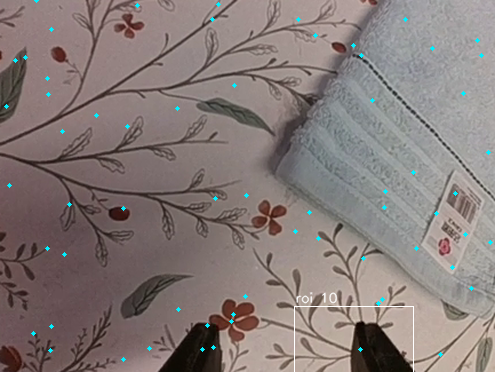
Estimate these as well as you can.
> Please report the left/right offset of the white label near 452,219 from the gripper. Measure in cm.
right 8.9
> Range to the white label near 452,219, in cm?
19.4
